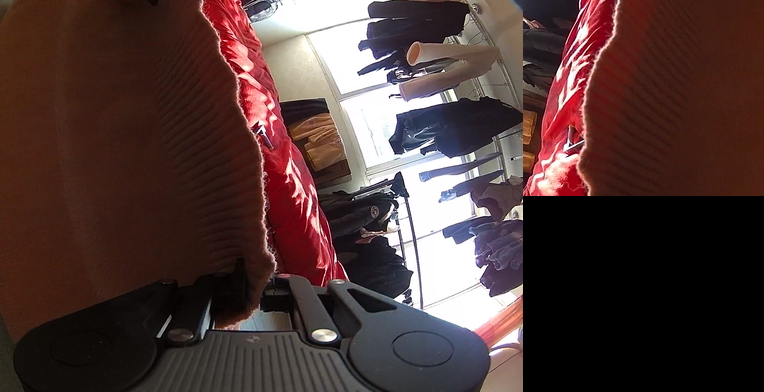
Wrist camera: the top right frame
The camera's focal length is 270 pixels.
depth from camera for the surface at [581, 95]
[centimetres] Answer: roughly 58.8 centimetres
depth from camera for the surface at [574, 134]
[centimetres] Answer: roughly 61.4 centimetres
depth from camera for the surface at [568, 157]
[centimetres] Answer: roughly 59.2 centimetres
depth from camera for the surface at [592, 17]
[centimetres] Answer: roughly 65.9 centimetres
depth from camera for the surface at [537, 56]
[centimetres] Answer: roughly 135.2 centimetres
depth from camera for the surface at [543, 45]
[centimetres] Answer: roughly 130.3 centimetres
